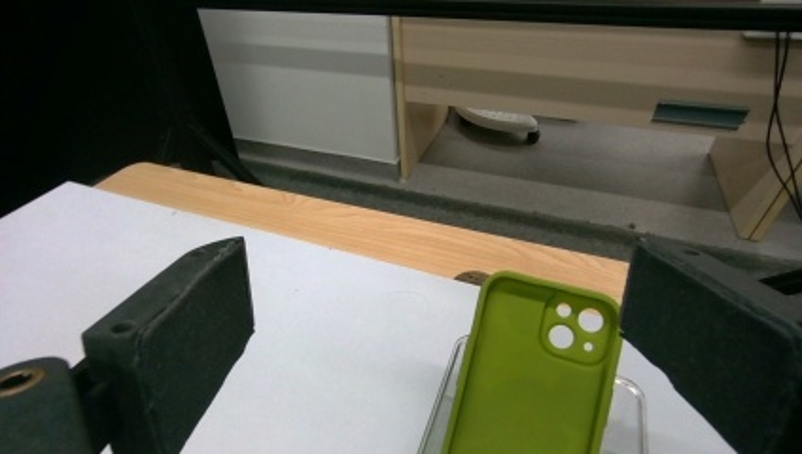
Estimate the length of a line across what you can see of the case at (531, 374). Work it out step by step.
Actual span: about 7.6 cm
Edges: (464, 359), (611, 393)
Span in the image = sqrt((611 - 464)^2 + (393 - 359)^2) = 151 px
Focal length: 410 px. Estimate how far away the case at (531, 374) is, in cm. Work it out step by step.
Depth = focal length * actual span / span in the image = 410 * 7.6 / 151 = 20.6 cm
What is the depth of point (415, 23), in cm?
126.7
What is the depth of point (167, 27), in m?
1.284
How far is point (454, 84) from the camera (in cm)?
134.5
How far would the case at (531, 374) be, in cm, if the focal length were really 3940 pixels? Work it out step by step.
Depth = focal length * actual span / span in the image = 3940 * 7.6 / 151 = 198.3 cm
